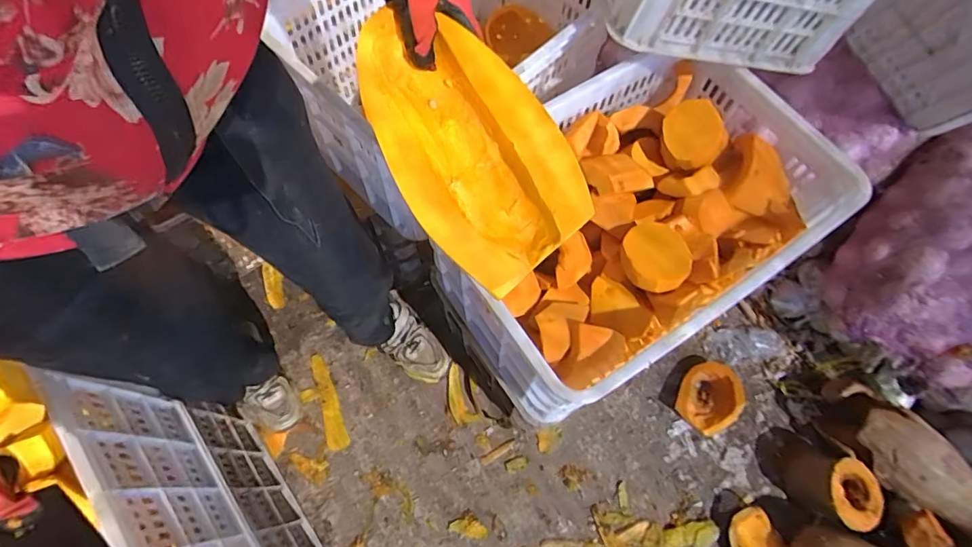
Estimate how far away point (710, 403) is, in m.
0.985
